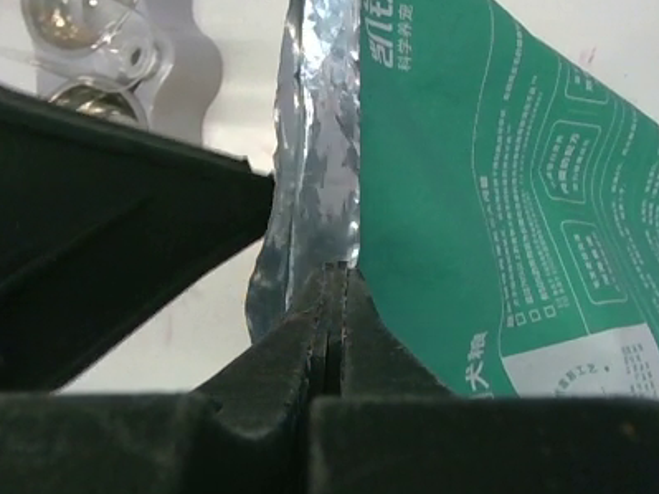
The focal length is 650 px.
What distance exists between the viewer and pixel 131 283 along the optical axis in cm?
15.2

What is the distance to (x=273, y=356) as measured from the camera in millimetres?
98

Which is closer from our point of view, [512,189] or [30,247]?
[30,247]

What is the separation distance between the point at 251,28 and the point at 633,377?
0.445 m

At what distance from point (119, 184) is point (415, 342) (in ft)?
0.274

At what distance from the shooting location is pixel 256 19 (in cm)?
54.8

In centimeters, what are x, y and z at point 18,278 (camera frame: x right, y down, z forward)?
(-6.4, 0.6, 13.8)

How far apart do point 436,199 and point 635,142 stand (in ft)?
0.366

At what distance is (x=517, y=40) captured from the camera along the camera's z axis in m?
0.194

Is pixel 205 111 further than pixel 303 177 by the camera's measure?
Yes

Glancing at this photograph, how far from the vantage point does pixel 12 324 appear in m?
0.139

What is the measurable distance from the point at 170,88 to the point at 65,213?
1.353 feet

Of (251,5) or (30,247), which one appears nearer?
(30,247)

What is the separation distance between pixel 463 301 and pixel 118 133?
0.100m

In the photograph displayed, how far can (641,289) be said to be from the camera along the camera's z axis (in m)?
0.230

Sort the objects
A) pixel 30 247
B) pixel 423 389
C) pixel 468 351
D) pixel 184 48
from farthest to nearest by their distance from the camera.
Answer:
pixel 184 48
pixel 468 351
pixel 30 247
pixel 423 389

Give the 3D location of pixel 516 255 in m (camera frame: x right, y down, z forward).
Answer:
(0.056, 0.002, 0.194)

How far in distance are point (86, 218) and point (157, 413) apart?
0.116 m

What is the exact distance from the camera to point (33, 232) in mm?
138

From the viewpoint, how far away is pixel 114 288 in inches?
5.90

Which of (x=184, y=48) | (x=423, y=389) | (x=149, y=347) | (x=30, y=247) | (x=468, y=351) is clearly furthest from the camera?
(x=149, y=347)

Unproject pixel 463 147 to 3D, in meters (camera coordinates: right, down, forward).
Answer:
(0.039, -0.029, 0.187)

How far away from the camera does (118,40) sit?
500 mm
